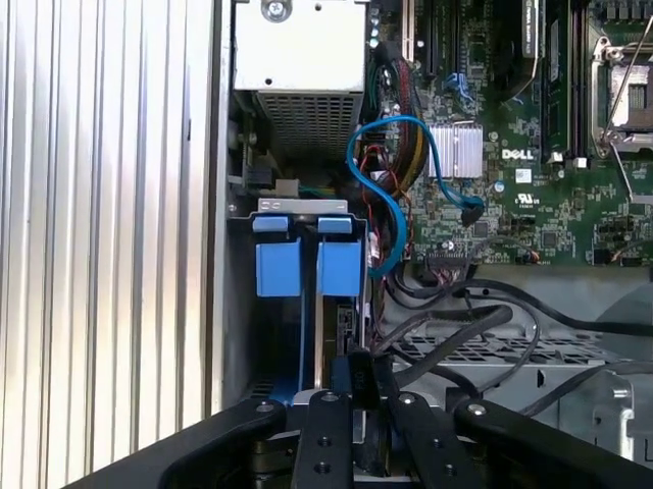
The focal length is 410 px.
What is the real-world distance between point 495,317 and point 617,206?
14.2 cm

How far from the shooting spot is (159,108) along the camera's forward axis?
0.353 metres

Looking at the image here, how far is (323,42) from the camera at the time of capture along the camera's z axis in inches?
7.50

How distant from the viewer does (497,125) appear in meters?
0.337

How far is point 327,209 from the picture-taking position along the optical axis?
0.199 metres

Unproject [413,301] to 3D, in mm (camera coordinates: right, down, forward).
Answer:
(75, 43, 344)

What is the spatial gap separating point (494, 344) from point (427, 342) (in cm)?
5.1

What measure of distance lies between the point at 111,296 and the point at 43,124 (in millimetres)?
163

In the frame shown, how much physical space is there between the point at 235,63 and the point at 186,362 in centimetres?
25.4

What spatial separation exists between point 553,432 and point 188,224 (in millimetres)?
318

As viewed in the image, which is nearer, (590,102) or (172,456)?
(172,456)

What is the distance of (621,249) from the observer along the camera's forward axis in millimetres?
337

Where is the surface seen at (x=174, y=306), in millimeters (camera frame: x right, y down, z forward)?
(-130, 48, 347)

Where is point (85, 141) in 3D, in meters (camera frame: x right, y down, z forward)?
(-0.210, -0.095, 0.350)

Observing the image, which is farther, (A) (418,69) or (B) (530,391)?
(A) (418,69)

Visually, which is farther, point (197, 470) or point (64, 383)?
point (64, 383)

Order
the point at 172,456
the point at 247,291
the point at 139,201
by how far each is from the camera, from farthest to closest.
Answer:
1. the point at 139,201
2. the point at 247,291
3. the point at 172,456

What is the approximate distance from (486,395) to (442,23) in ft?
0.966

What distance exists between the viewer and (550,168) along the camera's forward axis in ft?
1.108

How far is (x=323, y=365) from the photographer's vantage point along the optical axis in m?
0.204

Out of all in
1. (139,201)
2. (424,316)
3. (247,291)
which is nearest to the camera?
(247,291)

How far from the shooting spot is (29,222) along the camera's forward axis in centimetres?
34.5

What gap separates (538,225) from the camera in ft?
1.109
